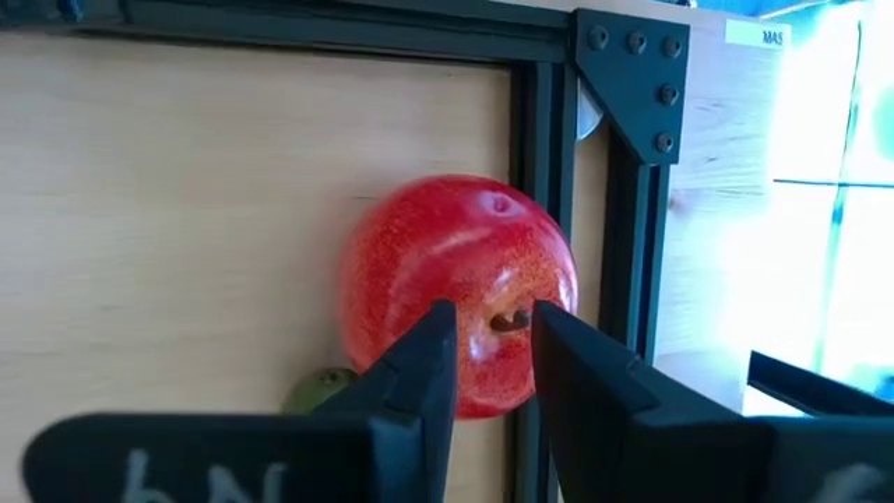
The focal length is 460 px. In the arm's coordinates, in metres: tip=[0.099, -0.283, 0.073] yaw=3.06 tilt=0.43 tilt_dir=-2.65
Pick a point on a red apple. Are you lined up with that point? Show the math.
Red apple: at (461, 285)
Spot straight below the gripper: (461, 311)
Error right in the picture ≈ 0.000 m
Error up in the picture ≈ 0.007 m
Picture right, in the arm's axes = (cos(yaw), sin(yaw)) = (cos(3.06), sin(3.06)) = (-0.997, 0.082)
Picture up, in the arm's axes = (-sin(yaw), cos(yaw)) = (-0.082, -0.997)
Move = error right × picture right + error up × picture up = 0.000 × (-0.997, 0.082) + 0.007 × (-0.082, -0.997) = (-0.001, -0.007) m
Target = tip + move = (0.099, -0.283) + (-0.001, -0.007) = (0.098, -0.290) m
Length of the move = √((-0.001)² + (-0.007)²) = 0.007 m
Lined up (within 0.02 m)? 0.007 < 0.02, so yes
